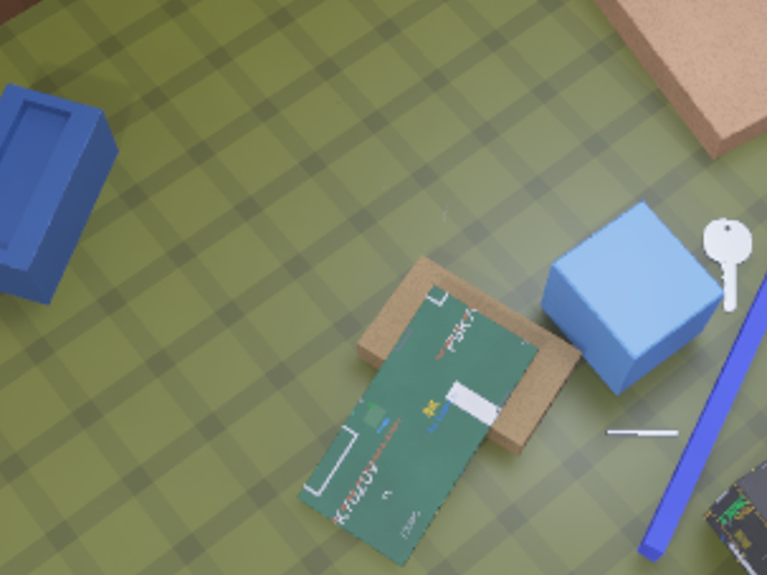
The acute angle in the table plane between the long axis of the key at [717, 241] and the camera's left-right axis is 85 deg.
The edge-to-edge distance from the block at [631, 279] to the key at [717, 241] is 1.9 cm.
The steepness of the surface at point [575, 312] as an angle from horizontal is 89 deg.
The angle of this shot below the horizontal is 66 deg.
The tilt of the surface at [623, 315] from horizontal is 0 deg.
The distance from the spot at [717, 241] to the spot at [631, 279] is 9.3 cm.
